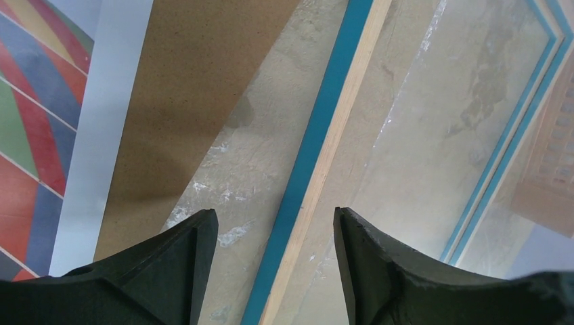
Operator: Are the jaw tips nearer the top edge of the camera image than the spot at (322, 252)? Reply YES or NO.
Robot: YES
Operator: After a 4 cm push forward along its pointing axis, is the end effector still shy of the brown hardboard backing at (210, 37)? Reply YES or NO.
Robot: YES
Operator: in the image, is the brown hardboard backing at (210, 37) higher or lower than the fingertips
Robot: higher
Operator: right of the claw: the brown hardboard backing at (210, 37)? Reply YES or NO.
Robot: NO
